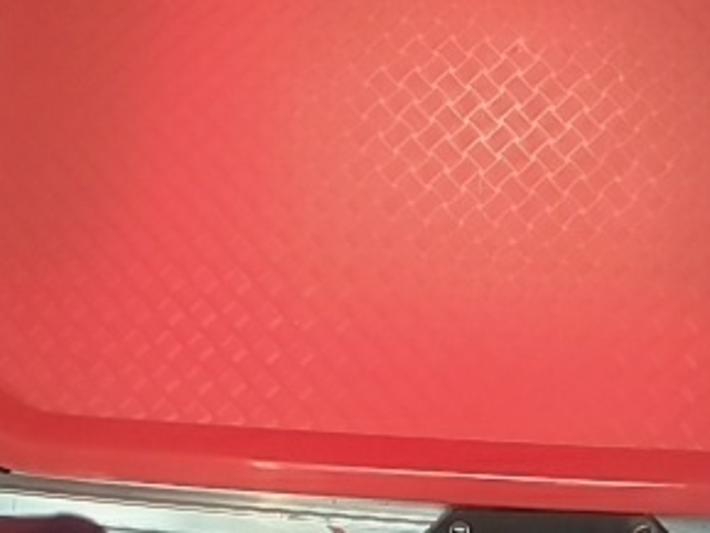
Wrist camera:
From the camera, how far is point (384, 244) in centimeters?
Around 27.9 cm.
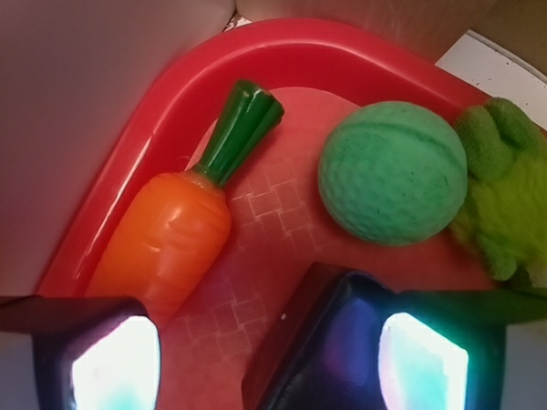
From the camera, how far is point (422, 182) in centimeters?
Around 7.0 cm.
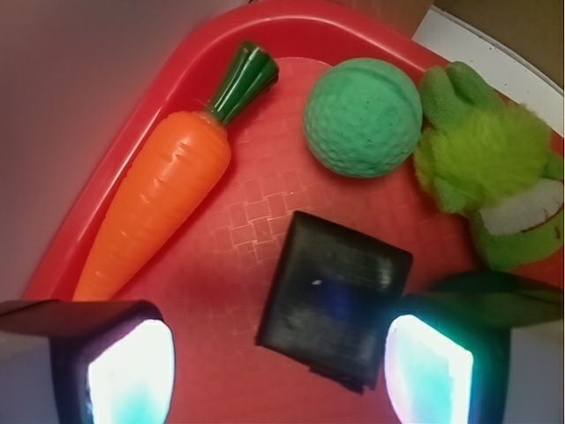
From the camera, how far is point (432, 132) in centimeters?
Around 9.9 cm.
